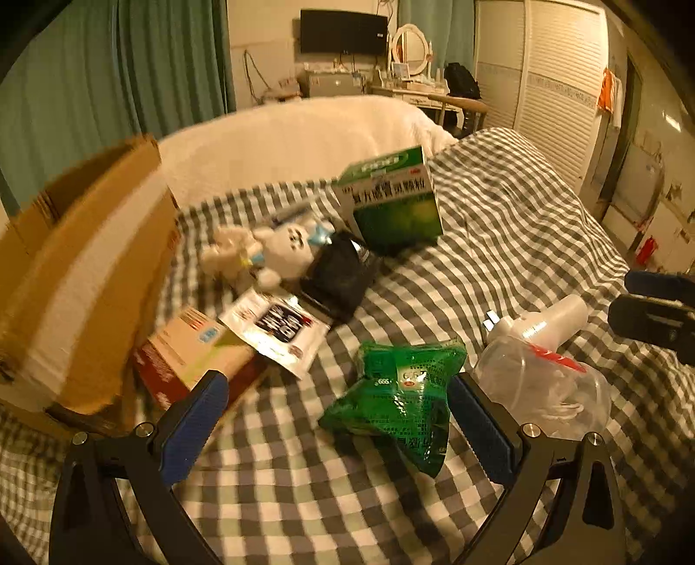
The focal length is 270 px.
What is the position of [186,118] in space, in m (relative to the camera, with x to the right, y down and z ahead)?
(-1.249, -1.475, 1.583)

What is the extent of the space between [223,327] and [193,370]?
0.127ft

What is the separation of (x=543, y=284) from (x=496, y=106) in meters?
2.418

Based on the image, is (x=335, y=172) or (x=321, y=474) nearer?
(x=321, y=474)

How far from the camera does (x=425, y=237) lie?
0.245 metres

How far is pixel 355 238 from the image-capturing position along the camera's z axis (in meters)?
0.218

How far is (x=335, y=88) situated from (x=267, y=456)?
79.80 inches

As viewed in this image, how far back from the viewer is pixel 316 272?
0.193 metres

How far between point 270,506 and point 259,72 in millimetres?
2335

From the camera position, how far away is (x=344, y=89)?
147.6 centimetres

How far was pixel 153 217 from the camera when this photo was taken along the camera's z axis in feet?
0.683

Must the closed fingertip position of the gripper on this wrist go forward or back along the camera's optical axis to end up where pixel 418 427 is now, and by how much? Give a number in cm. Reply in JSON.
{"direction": "back", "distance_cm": 2.5}

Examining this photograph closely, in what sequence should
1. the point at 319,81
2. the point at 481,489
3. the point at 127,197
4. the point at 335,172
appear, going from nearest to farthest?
the point at 481,489, the point at 127,197, the point at 335,172, the point at 319,81

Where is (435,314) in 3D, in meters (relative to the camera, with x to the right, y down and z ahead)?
(0.069, 0.013, 0.179)

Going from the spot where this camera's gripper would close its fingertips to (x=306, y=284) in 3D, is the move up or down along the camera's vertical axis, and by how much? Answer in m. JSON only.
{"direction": "up", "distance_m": 0.044}

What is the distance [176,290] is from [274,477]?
21.4 centimetres

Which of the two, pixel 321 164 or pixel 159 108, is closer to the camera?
pixel 321 164

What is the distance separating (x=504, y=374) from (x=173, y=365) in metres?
0.204

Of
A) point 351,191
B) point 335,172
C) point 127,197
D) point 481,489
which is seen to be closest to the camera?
point 481,489

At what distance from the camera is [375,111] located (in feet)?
1.614

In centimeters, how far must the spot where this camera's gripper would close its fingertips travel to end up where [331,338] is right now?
5.4

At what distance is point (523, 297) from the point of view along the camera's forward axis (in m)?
0.209

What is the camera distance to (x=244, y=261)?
195 millimetres

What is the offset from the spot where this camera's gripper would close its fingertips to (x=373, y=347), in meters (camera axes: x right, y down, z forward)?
(0.020, -0.007, 0.014)

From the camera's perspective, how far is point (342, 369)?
158 millimetres

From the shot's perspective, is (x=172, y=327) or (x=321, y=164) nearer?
(x=172, y=327)

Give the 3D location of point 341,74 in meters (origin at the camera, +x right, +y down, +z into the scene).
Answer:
(0.025, -1.537, 1.373)
